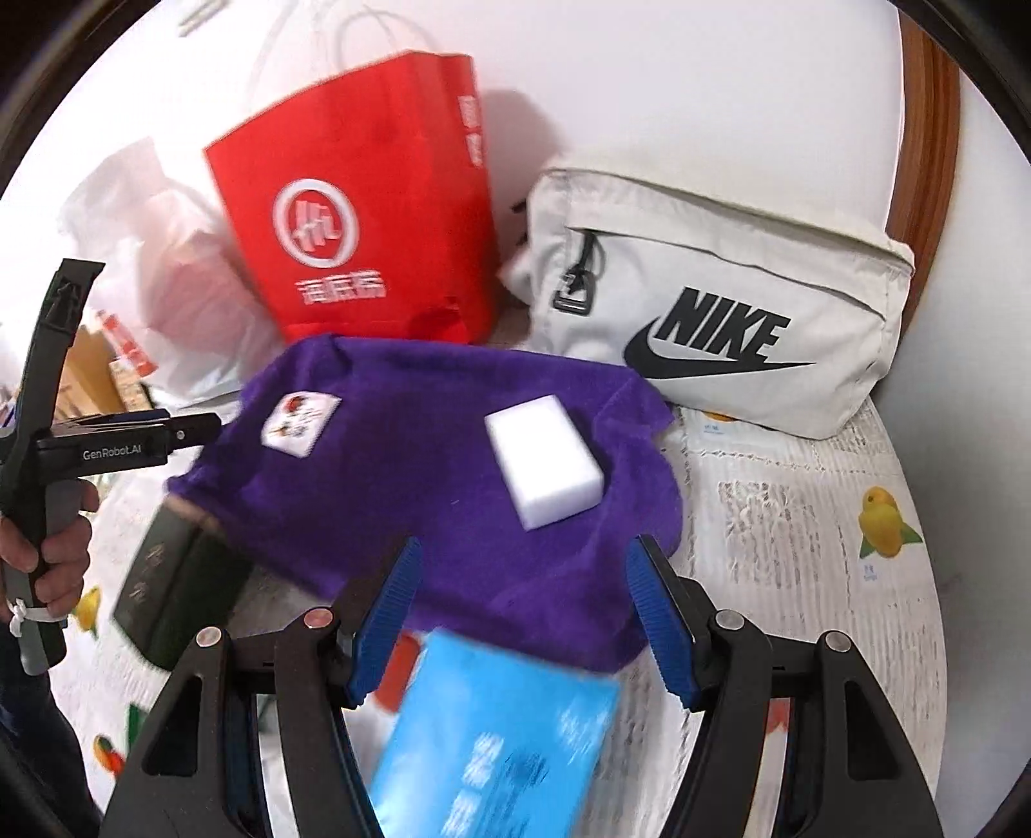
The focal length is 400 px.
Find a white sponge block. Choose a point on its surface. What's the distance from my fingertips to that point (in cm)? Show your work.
Where the fingertips would meet: pixel (527, 547), depth ≈ 12.9 cm
White sponge block: pixel (553, 476), depth ≈ 22.8 cm
Ahead = object depth − fingertip depth = 22.8 − 12.9 = 9.9 cm
Right of the fingertips ≈ 1.6 cm
Down from the fingertips ≈ -1.5 cm
Straight-line distance = √(ahead² + right² + down²) = √(9.9² + 1.6² + (-1.5)²) = 10.1 cm
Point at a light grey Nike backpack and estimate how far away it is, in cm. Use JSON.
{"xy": [757, 303], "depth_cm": 22.5}
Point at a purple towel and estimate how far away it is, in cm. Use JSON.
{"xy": [399, 457], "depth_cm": 29.0}
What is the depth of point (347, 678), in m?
0.06
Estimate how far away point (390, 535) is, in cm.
24.7
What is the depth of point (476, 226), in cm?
30.6
